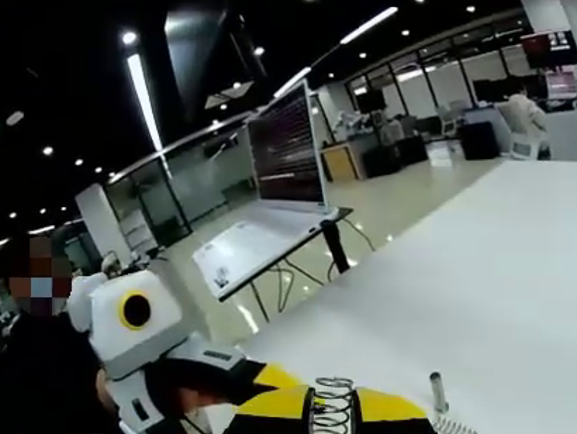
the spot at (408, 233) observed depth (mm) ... 678
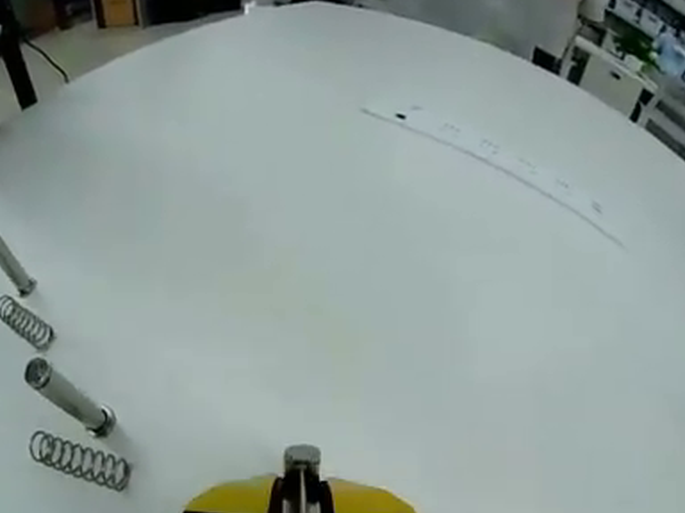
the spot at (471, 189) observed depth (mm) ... 296
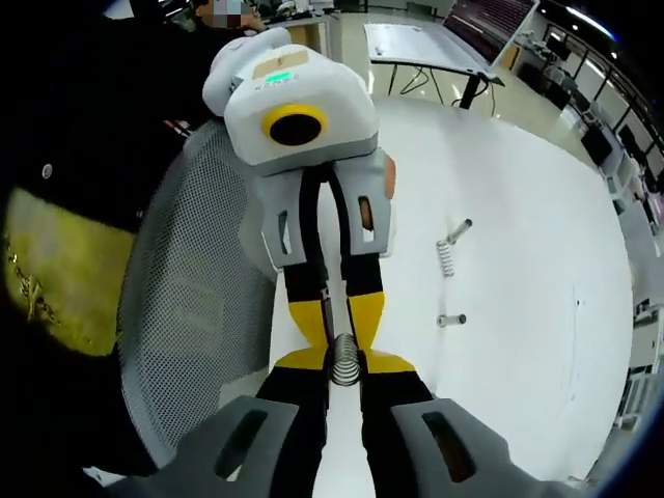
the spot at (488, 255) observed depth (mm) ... 286
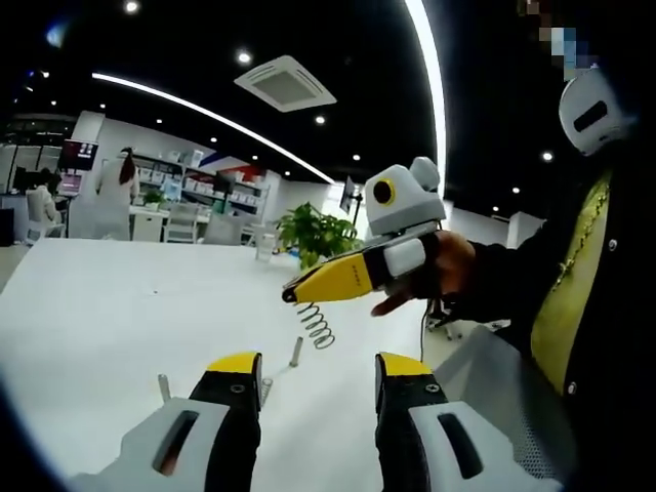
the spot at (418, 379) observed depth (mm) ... 76
